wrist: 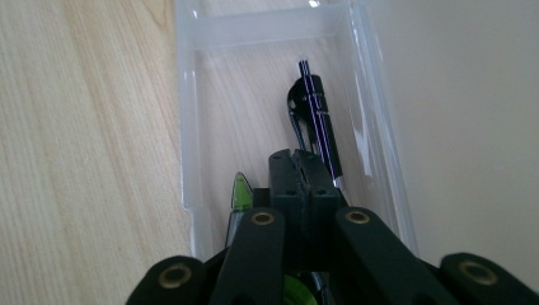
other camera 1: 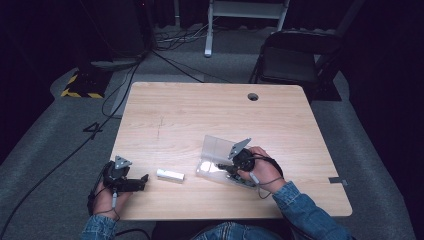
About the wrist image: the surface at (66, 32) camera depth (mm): 132
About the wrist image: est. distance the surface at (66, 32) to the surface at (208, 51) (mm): 70
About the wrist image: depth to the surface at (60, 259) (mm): 110
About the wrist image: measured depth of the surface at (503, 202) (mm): 114
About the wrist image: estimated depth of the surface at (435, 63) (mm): 128
